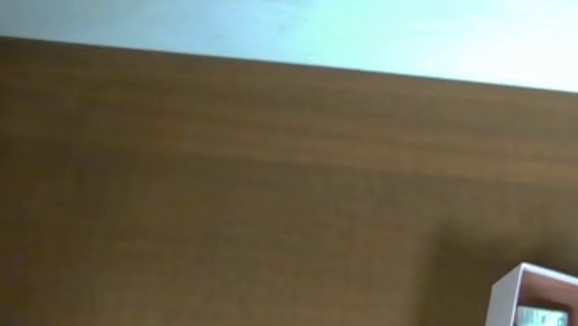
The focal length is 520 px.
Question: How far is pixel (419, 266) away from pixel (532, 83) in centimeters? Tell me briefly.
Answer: 31.1 cm or so.

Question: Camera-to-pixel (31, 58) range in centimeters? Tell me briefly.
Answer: Approximately 74.7 cm.

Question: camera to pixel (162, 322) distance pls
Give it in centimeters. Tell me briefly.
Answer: Its depth is about 56.9 cm.

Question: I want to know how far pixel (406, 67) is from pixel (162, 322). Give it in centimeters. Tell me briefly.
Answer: Straight line: 43.7 cm.

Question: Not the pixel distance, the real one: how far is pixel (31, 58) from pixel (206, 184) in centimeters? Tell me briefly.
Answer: Looks like 31.2 cm.

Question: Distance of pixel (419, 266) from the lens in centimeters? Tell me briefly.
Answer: Roughly 57.8 cm.

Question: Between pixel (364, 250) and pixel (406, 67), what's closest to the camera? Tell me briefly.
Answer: Pixel (364, 250) is the nearer one.

